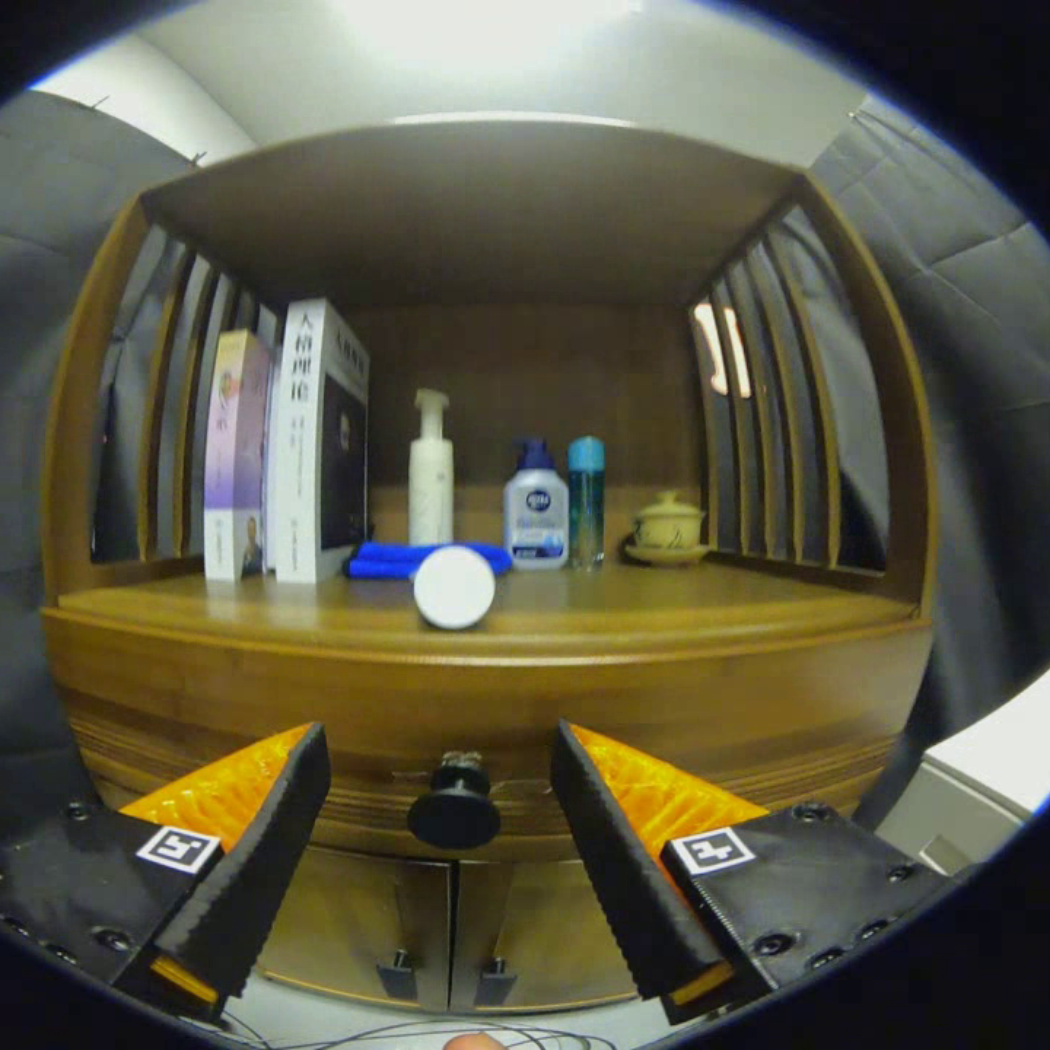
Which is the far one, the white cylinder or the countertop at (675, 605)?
The countertop.
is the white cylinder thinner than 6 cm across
Yes.
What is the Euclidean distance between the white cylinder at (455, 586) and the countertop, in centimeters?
14.2 cm.
